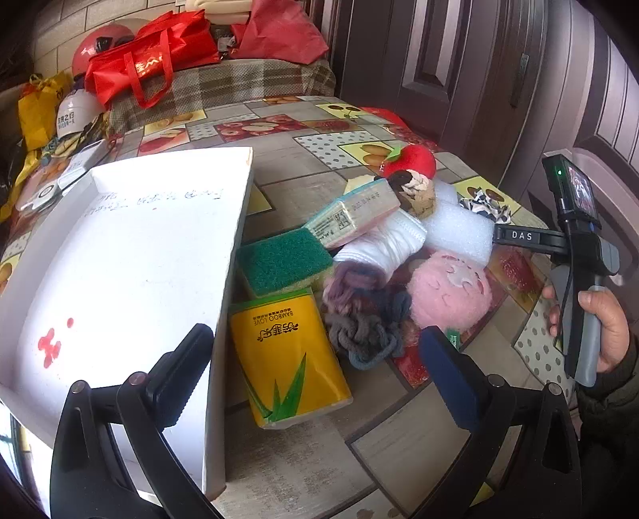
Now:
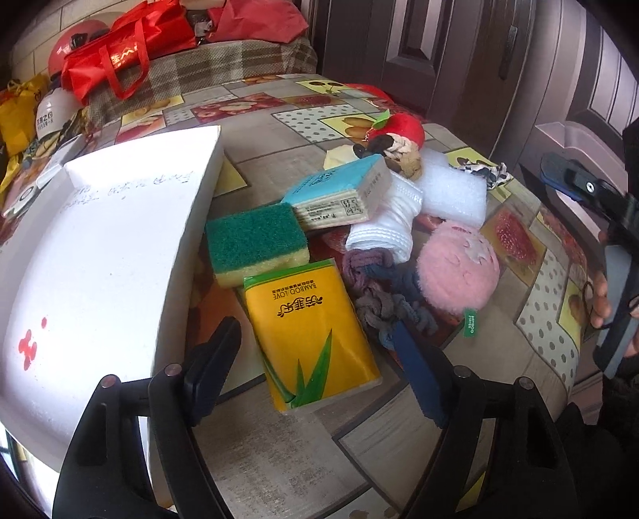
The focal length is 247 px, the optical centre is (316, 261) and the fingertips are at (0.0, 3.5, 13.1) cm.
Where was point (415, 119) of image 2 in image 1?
[428, 149]
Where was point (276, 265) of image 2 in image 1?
[309, 284]
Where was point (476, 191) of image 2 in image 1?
[483, 232]
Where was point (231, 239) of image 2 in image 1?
[266, 263]
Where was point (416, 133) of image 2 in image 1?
[428, 166]
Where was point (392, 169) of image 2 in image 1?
[401, 206]
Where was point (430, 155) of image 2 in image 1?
[441, 187]
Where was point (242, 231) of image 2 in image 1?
[273, 255]
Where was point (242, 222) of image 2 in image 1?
[270, 247]
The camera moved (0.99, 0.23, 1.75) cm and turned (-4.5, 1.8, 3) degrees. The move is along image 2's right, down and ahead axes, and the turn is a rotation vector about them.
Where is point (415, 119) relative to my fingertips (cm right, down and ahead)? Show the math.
In image 1: (428, 149)
Lens distortion: too large to triangulate
Depth by eye ≈ 22.4 cm
Right of the camera ≈ 11.0 cm
Down from the camera ≈ -15.7 cm
From the fingertips = (right, down, depth) − fingertips = (11.0, -15.7, 22.4) − (0.0, 3.5, 13.1) = (11.0, -19.2, 9.3) cm
Between the fingers? no
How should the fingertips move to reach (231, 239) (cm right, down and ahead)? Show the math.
In image 1: (266, 263)
Lens distortion: too large to triangulate
Depth by eye ≈ 14.0 cm
Right of the camera ≈ -5.0 cm
Down from the camera ≈ -1.3 cm
From the fingertips = (right, down, depth) − fingertips = (-5.0, -1.3, 14.0) − (0.0, 3.5, 13.1) = (-5.0, -4.8, 0.9) cm
Between the fingers? no
